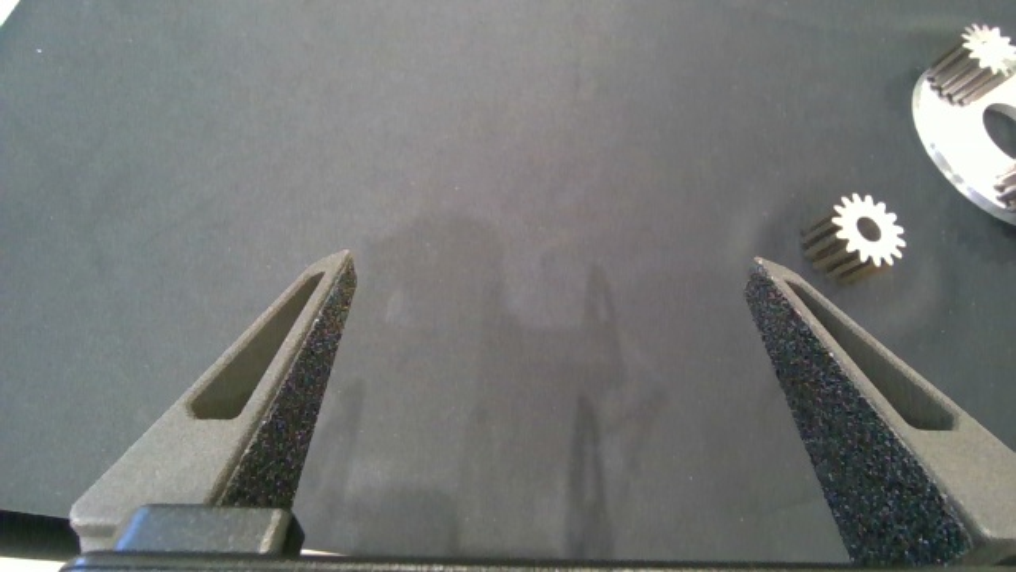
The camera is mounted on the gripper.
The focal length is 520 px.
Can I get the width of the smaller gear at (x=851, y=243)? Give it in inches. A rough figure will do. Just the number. 2
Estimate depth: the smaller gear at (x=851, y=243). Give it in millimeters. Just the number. 262
